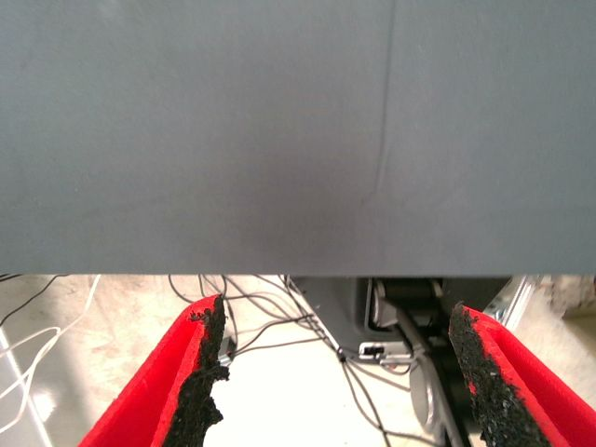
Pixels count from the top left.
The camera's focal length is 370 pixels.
pixel column 236, row 237-pixel column 475, row 352 closer to camera - Pixel column 475, row 352
pixel column 143, row 283-pixel column 423, row 89 closer to camera - Pixel column 423, row 89
pixel column 367, row 270-pixel column 129, row 342 closer to camera - Pixel column 367, row 270
pixel column 130, row 142 observed depth - 10.0 in
pixel column 143, row 283 / pixel column 130, row 142 distance - 46.4 in
